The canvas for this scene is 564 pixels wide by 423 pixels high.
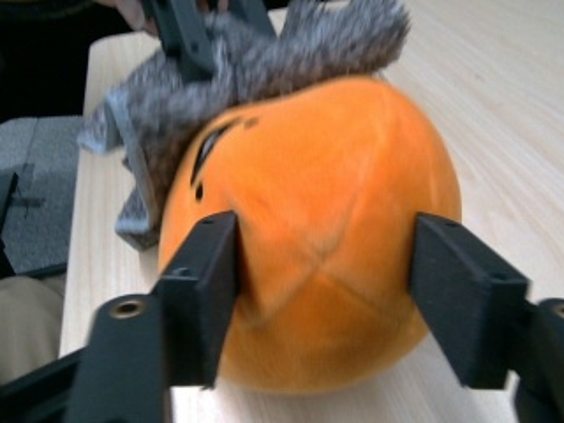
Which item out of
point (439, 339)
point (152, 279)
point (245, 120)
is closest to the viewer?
point (439, 339)

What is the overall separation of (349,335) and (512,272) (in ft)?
0.137

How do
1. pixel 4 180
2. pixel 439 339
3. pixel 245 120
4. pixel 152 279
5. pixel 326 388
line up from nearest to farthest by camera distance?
pixel 439 339 < pixel 326 388 < pixel 245 120 < pixel 152 279 < pixel 4 180

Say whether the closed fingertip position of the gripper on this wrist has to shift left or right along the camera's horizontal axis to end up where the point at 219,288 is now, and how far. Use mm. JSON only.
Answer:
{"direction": "left", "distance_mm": 23}

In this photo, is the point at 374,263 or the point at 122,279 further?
the point at 122,279

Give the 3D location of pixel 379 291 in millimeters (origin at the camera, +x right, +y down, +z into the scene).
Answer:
(25, 20, 97)

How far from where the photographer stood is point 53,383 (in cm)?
6.3

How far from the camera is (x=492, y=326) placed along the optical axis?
7.0 centimetres

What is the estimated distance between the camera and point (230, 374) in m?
0.112

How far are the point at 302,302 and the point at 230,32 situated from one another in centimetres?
10.3

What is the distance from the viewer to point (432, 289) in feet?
0.293

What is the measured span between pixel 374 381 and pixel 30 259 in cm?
117.4

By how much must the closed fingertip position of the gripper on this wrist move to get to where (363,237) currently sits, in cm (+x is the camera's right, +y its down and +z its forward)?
(1.0, 0.0, -1.9)

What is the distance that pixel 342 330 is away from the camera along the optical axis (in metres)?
0.096

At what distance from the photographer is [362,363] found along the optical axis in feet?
0.340

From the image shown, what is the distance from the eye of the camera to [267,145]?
0.325 feet

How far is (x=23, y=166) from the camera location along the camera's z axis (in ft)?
4.439

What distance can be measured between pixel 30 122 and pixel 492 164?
174.7 cm

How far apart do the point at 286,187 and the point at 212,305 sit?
35 mm

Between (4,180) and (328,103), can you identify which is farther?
(4,180)

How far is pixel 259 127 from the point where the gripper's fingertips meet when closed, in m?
0.039

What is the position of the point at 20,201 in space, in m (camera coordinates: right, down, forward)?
(-0.841, -0.031, 1.235)

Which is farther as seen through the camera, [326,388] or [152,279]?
[152,279]

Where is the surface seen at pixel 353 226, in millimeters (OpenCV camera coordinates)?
(17, 4, 92)

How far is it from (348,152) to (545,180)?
0.723ft

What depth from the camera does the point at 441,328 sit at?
8.5 centimetres

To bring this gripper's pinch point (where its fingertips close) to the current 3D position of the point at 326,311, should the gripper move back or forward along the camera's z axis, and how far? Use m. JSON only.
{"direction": "back", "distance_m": 0.018}
